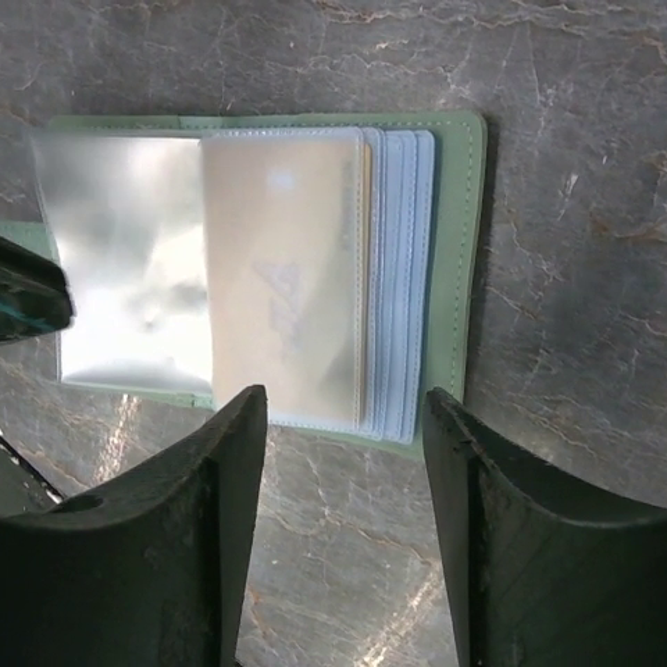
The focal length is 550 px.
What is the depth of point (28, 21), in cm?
20.5
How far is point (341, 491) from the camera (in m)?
0.196
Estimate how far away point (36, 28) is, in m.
0.204
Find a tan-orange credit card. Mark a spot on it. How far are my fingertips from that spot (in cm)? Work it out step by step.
Where the fingertips would meet: at (342, 400), depth ≈ 14.9 cm
Tan-orange credit card: at (286, 191), depth ≈ 16.2 cm
Ahead = object depth - fingertip depth = 16.2 - 14.9 = 1.3 cm
Right of the fingertips ≈ -1.7 cm
Down from the fingertips ≈ -6.0 cm
Distance = √(ahead² + right² + down²) = √(1.3² + (-1.7)² + (-6.0)²) = 6.4 cm
